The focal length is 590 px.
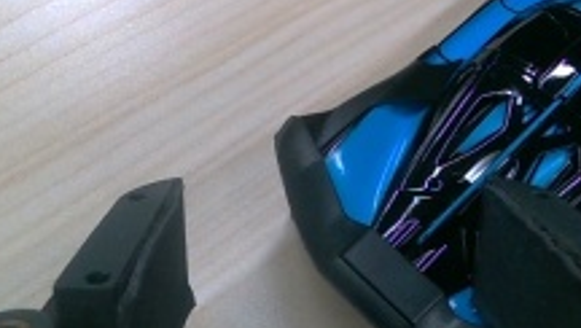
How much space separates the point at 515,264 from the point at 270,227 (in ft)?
0.219

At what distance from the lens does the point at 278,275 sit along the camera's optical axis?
13.3 centimetres

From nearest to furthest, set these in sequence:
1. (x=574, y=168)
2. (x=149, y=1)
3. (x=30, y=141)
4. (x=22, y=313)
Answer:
(x=22, y=313), (x=574, y=168), (x=30, y=141), (x=149, y=1)

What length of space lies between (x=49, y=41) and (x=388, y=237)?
0.374 feet

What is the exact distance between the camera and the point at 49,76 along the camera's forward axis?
16.0 centimetres

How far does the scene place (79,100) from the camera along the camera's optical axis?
0.512ft

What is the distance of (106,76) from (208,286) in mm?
68

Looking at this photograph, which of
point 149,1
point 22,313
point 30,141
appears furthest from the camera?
point 149,1

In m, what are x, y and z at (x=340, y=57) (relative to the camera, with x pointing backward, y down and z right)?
(-0.171, -0.031, 0.014)

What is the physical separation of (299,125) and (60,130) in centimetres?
6.6

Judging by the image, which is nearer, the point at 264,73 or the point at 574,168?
the point at 574,168

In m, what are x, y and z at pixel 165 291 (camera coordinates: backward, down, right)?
(-0.087, 0.019, -0.019)

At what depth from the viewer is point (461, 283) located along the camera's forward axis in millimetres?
97

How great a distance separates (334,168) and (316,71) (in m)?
0.055

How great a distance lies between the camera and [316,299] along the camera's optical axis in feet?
0.429

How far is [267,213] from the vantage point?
14.2 cm

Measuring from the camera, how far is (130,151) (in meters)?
0.149

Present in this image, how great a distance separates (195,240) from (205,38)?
0.064m

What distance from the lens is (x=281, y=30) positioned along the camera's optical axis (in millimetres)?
175

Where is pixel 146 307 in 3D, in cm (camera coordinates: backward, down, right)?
(-7.7, 1.9, -1.9)

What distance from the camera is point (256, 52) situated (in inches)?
6.69

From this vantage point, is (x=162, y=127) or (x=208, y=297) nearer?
(x=208, y=297)

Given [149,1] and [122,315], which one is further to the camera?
[149,1]
